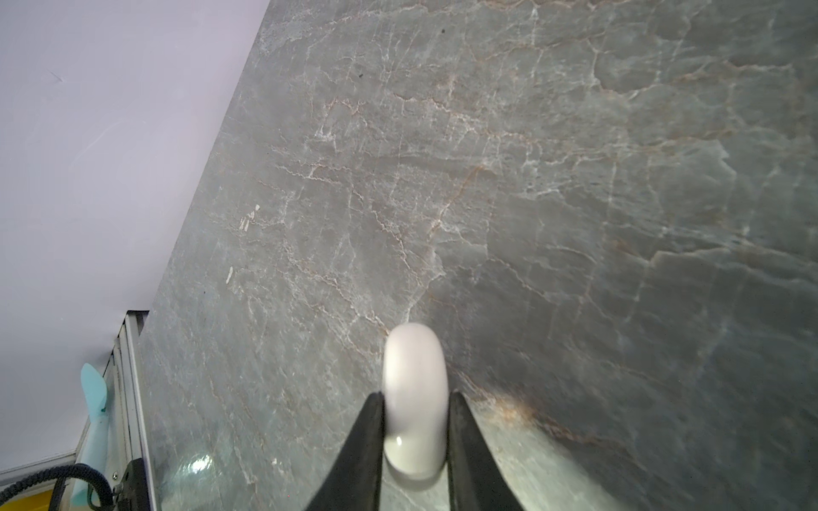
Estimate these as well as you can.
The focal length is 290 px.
Question: Could you tell me the side and height adjustment to line the gripper up with the white case at <413, 367>? [centimeters]
Answer: 0.1 cm to the right; 1.6 cm up.

Question: Quick one: depth of the white case at <413, 367>? [centimeters]
Answer: About 8.9 cm.

